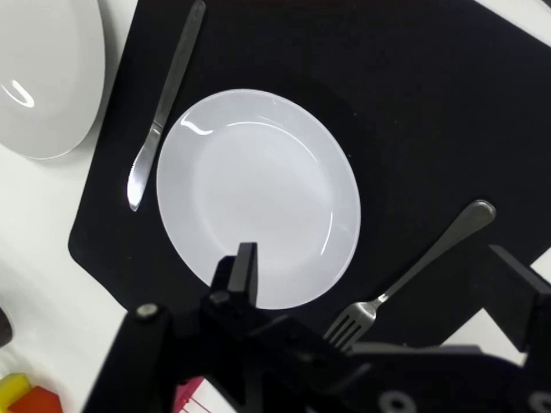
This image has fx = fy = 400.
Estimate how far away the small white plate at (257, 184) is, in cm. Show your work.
Real size: about 18.7 cm
Edge pixels: (161, 152), (356, 241)
Apparent size = sqrt((356 - 161)^2 + (241 - 152)^2) = 214 px
Depth = focal length * real size / apparent size = 400 * 18.7 / 214 = 35.0 cm
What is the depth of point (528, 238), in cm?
27.2
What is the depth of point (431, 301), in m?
0.314
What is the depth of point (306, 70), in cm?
29.8
